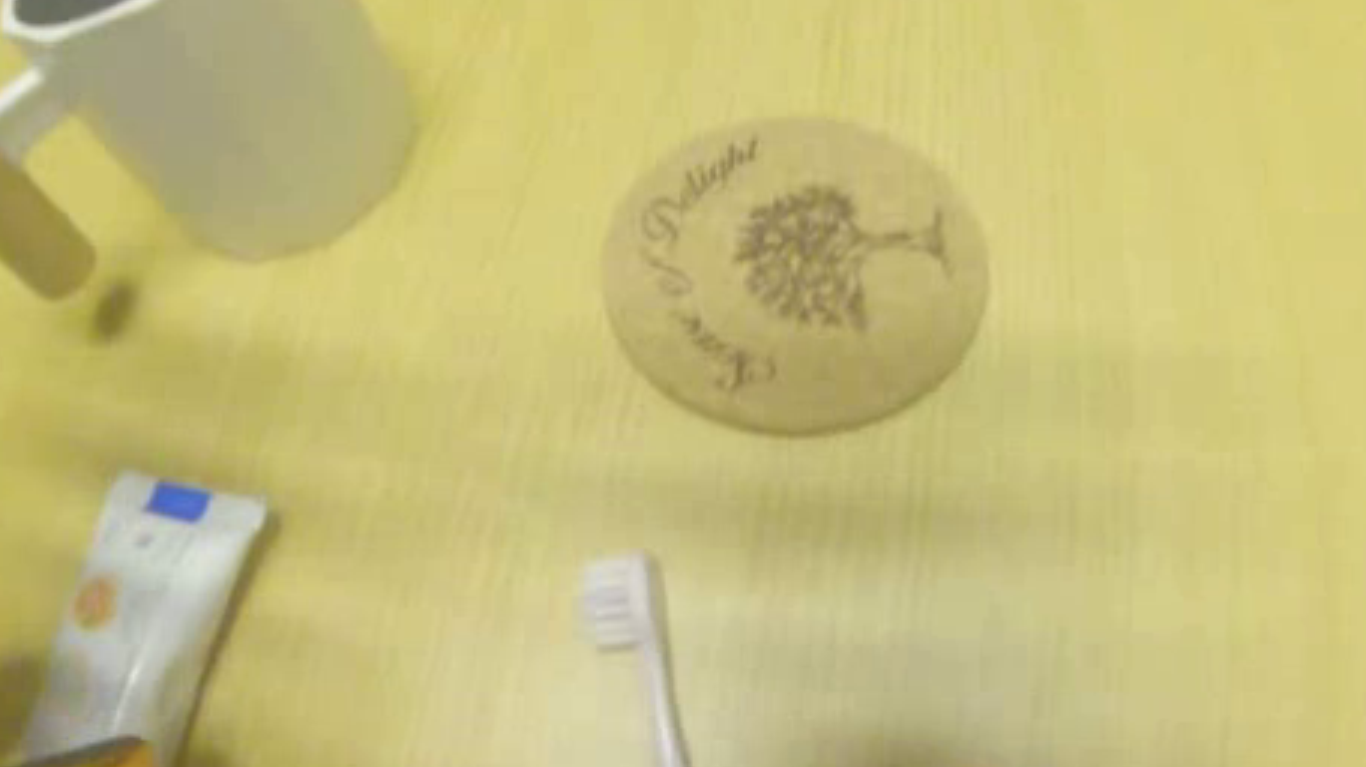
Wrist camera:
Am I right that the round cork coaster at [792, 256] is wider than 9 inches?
No
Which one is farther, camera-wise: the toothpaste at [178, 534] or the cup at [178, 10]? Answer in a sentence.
Out of the toothpaste at [178, 534] and the cup at [178, 10], the one further from the camera is the toothpaste.
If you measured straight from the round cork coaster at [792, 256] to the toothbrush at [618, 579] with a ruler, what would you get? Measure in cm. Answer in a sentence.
The real-world distance between the round cork coaster at [792, 256] and the toothbrush at [618, 579] is approximately 11 centimetres.
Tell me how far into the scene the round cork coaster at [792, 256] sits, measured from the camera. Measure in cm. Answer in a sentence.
The round cork coaster at [792, 256] appears at a camera distance of 25 centimetres.
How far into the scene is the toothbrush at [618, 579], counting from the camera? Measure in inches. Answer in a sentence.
The z-distance from the camera to the toothbrush at [618, 579] is 9 inches.
